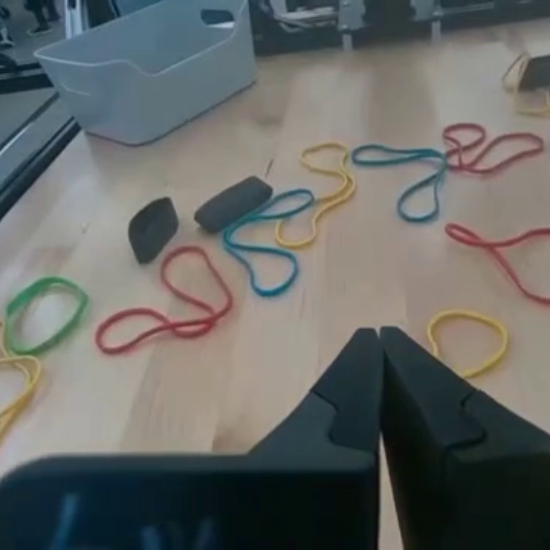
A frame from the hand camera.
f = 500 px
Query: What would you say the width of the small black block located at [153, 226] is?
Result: 2.7 cm.
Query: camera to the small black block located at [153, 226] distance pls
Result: 33.7 cm.
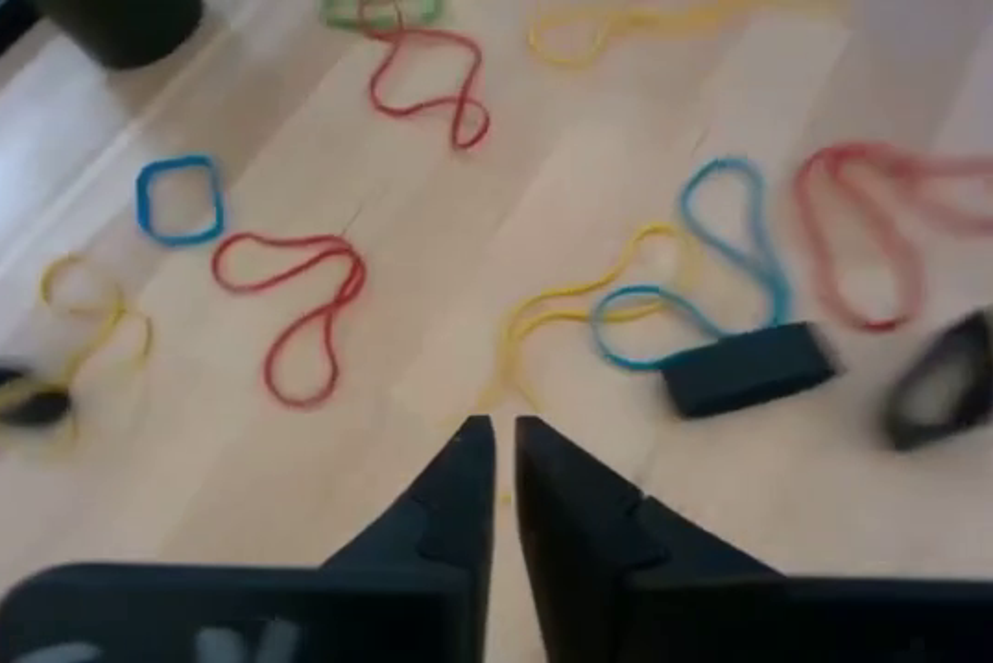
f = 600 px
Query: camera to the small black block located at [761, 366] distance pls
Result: 20.8 cm.
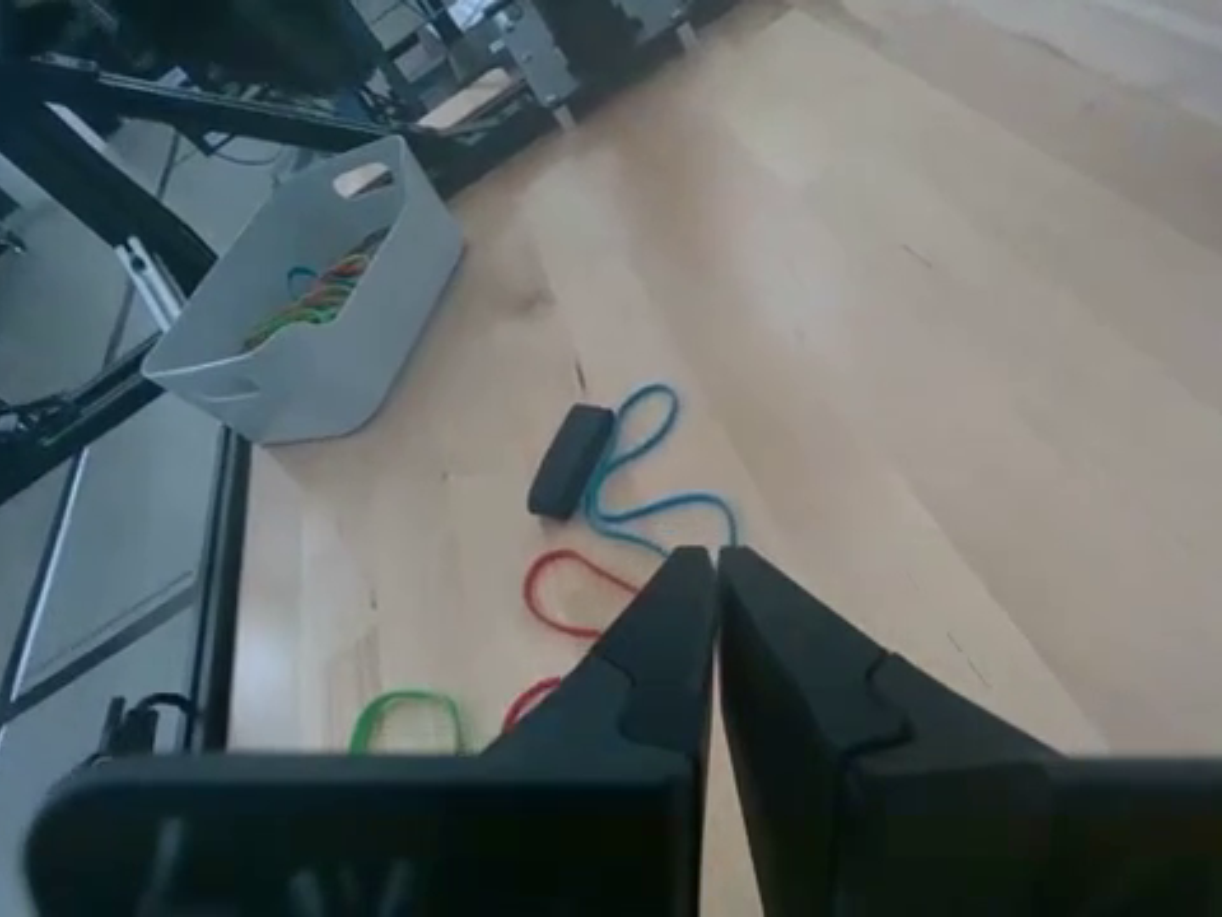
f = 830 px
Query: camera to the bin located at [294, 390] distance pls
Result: 47.2 cm.
